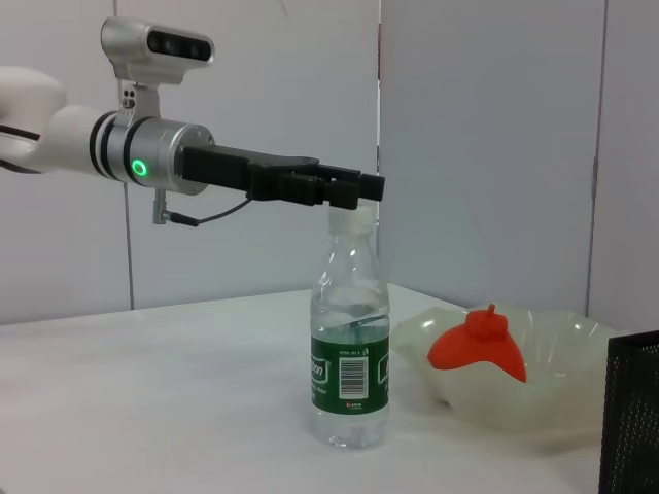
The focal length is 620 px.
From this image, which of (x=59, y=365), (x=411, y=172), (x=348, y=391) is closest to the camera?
(x=348, y=391)

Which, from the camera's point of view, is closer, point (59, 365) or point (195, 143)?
point (195, 143)

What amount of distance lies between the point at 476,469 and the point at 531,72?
1.696 ft

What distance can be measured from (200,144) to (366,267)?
0.542ft

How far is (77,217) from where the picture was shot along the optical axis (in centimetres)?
84.3

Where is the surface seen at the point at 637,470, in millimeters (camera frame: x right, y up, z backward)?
(173, -127, -360)

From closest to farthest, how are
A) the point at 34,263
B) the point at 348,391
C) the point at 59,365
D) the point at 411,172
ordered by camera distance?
the point at 348,391, the point at 59,365, the point at 34,263, the point at 411,172

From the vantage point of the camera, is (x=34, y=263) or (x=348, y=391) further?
(x=34, y=263)

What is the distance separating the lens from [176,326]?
800mm

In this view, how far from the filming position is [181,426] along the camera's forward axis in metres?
0.511

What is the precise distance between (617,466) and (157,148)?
38.6 cm

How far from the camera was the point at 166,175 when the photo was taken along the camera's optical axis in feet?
1.598

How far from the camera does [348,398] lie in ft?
1.512

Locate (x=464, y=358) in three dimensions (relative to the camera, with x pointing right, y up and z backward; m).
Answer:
(0.108, -0.093, -0.528)

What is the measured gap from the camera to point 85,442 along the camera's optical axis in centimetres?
48.6

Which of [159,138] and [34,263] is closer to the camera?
[159,138]

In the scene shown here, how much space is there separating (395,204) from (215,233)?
11.57 inches

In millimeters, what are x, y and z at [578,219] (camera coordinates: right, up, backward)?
(282, 34, -733)

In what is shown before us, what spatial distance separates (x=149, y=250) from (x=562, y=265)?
55.6 centimetres

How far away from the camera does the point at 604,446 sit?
0.379 meters

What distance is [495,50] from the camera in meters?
0.814

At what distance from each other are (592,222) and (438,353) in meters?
0.292

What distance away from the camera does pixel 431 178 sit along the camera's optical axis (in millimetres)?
937
